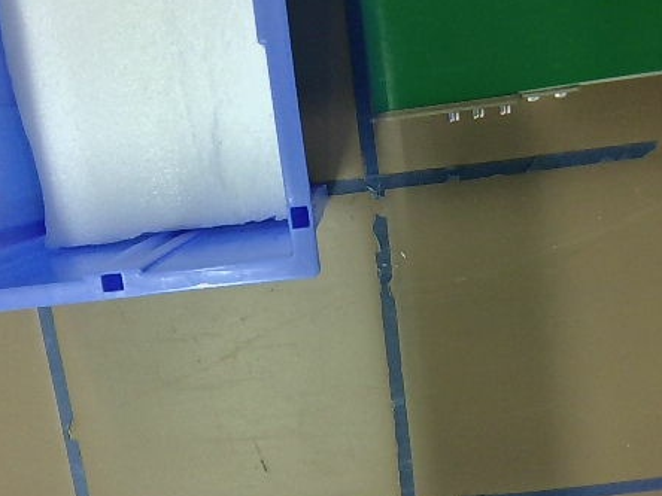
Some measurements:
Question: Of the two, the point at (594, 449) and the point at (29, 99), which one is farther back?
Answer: point at (594, 449)

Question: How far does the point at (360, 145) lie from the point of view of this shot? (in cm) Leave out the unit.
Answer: 45.5

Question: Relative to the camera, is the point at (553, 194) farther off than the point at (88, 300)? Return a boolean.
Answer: true

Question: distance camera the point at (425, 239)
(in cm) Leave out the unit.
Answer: 46.4

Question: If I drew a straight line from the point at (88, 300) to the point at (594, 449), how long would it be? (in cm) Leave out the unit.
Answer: 35.9

